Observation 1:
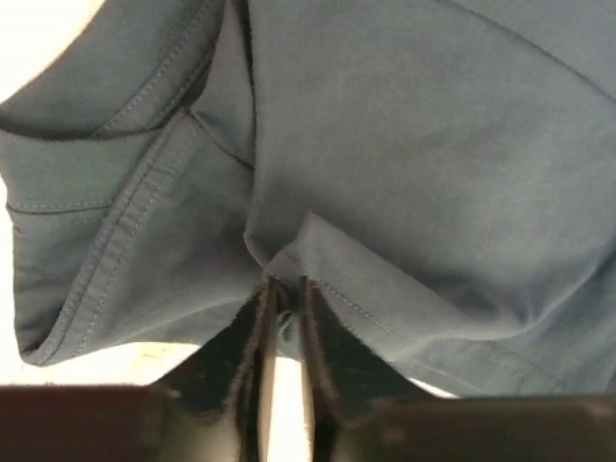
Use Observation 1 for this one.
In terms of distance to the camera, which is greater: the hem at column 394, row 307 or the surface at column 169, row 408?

the hem at column 394, row 307

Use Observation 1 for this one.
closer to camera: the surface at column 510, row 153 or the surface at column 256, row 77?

the surface at column 256, row 77

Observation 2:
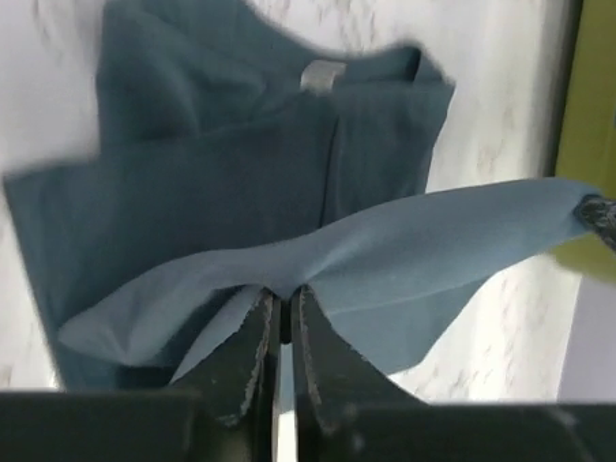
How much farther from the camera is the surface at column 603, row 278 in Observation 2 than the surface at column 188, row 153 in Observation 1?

363mm

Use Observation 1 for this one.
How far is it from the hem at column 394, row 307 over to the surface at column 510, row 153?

73mm

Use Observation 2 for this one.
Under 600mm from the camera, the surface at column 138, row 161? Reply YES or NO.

YES

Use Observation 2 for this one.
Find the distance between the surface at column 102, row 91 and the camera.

242mm

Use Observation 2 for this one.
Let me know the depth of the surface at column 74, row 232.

245mm

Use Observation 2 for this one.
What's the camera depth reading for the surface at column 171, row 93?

254mm

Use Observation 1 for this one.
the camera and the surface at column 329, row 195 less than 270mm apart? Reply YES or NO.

YES

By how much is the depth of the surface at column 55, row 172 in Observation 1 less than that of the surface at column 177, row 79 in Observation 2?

103mm

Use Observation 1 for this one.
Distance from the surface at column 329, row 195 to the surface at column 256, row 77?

48mm

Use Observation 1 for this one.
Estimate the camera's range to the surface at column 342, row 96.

173mm

